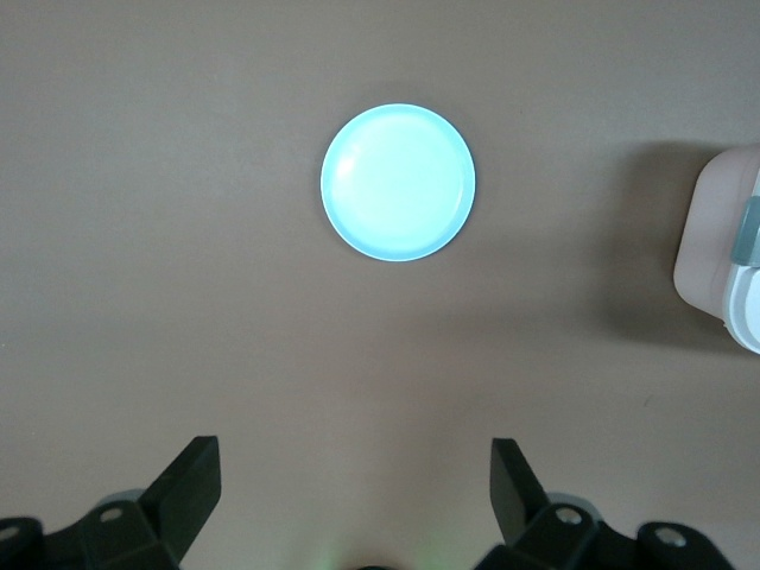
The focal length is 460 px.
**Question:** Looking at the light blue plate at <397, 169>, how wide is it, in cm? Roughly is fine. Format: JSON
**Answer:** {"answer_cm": 19}

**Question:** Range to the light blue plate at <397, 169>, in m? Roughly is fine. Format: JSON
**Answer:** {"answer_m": 0.56}

